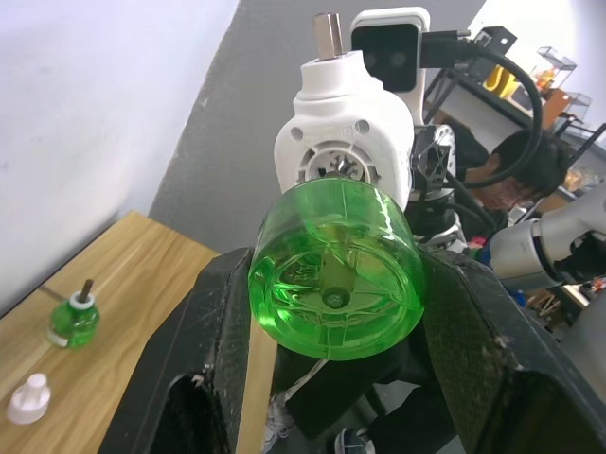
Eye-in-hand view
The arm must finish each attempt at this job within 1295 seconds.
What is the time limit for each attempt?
1295 seconds

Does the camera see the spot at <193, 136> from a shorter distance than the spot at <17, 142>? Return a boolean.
false

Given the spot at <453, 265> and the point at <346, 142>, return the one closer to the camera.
the spot at <453, 265>

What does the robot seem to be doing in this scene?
Handling a liquid air freshener refill and its plug-in unit

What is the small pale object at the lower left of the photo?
It is a small white plastic piece with a rounded base and a narrower tip, lying on the wooden surface.

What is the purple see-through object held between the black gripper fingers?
It's green, not purple.

